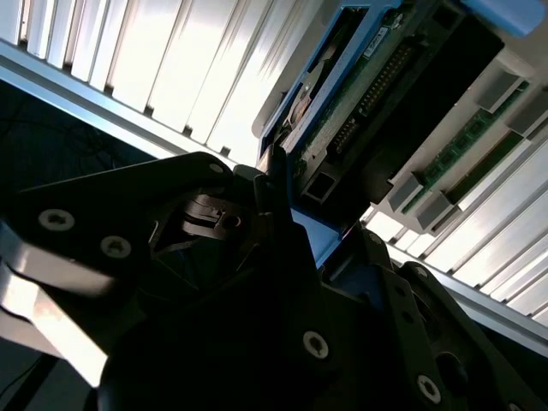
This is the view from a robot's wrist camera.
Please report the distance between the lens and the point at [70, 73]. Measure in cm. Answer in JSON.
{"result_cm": 30.6}
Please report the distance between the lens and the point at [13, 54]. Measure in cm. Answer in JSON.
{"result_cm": 29.8}
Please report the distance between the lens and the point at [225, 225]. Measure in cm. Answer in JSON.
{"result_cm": 11.2}
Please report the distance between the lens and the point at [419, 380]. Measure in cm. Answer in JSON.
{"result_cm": 7.0}
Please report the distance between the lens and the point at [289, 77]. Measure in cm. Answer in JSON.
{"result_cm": 28.0}
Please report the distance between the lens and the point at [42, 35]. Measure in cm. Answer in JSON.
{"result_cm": 29.0}
